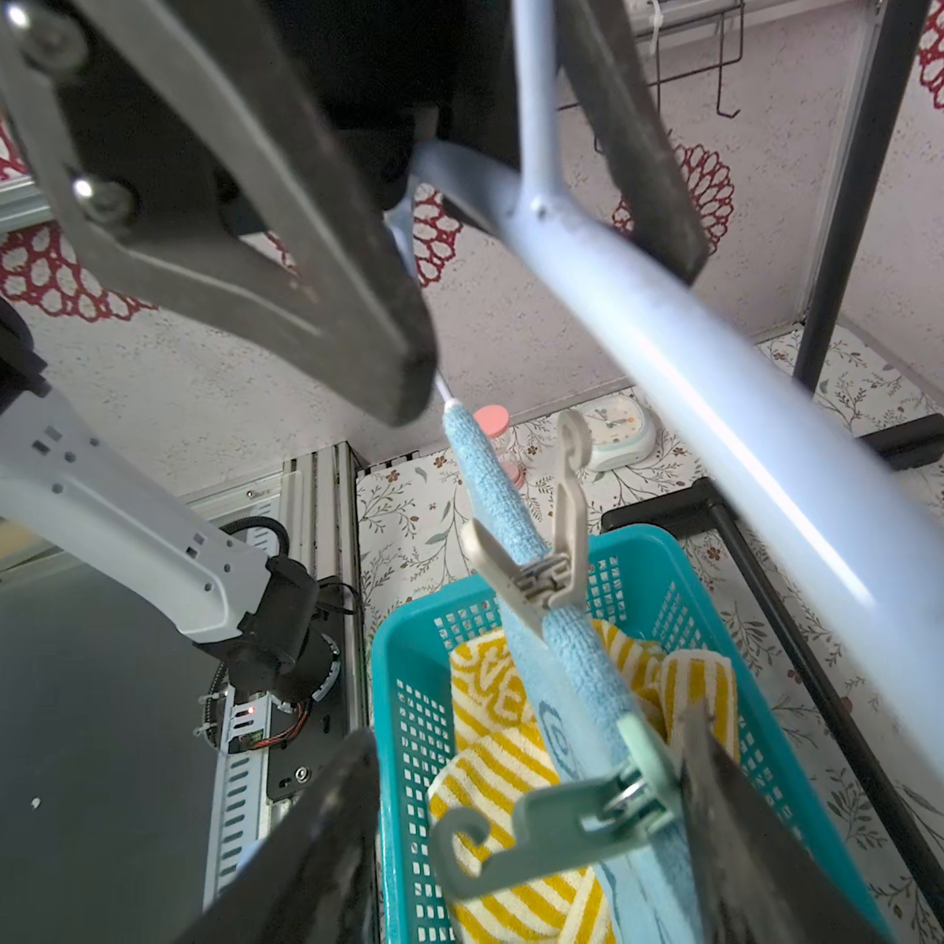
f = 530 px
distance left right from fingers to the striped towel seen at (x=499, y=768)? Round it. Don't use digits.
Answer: left by three centimetres
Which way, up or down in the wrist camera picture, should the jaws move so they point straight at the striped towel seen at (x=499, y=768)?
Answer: down
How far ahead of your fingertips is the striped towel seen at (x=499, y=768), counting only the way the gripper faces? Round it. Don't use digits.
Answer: twenty centimetres
